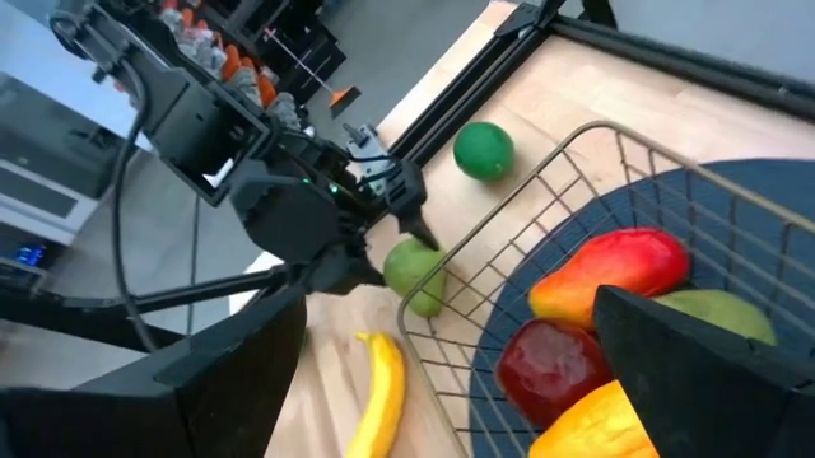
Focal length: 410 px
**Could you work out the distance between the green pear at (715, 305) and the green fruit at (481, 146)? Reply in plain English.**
The actual distance between the green pear at (715, 305) and the green fruit at (481, 146) is close to 27.9 cm.

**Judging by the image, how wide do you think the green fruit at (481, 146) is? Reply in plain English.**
The green fruit at (481, 146) measures 6.8 cm across.

